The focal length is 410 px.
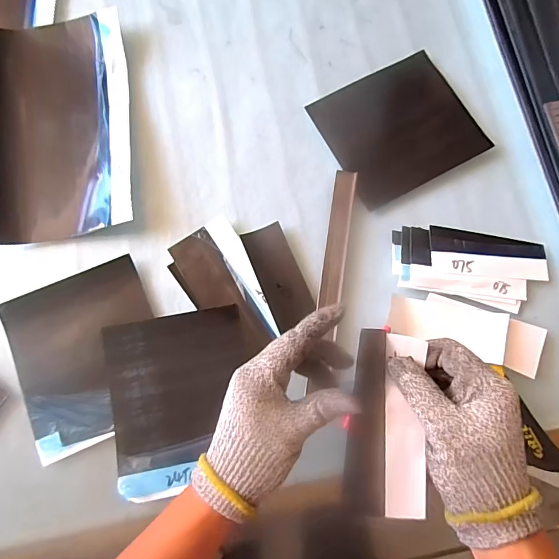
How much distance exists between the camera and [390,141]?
52.9cm

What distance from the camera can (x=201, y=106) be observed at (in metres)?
0.558

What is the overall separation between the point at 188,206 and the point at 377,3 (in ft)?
1.306

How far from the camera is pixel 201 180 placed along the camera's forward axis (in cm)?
53.5

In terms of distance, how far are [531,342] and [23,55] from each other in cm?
69.0

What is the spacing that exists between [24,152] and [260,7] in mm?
372

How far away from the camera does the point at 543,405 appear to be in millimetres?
456

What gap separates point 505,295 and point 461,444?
0.935 feet

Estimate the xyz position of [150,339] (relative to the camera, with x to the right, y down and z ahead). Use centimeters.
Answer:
(-15.1, 7.0, 48.3)

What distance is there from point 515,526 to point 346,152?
1.413 ft

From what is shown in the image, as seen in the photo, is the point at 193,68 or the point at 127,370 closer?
the point at 127,370

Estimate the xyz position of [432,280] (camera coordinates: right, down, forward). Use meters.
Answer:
(0.180, 0.001, 0.487)

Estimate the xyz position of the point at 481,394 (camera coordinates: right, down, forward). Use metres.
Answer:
(0.132, 0.075, 0.271)

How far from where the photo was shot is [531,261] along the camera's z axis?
49.6 cm

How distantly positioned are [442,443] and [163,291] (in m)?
0.352

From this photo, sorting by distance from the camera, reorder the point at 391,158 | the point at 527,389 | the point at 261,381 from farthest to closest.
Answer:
1. the point at 391,158
2. the point at 527,389
3. the point at 261,381

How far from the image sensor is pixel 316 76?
562 millimetres

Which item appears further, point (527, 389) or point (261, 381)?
point (527, 389)

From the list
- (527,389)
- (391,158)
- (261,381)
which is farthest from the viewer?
(391,158)

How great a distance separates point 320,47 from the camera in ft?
1.879

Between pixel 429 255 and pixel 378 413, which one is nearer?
pixel 378 413

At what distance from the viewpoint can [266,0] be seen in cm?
58.4

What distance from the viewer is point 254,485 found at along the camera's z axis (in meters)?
0.280
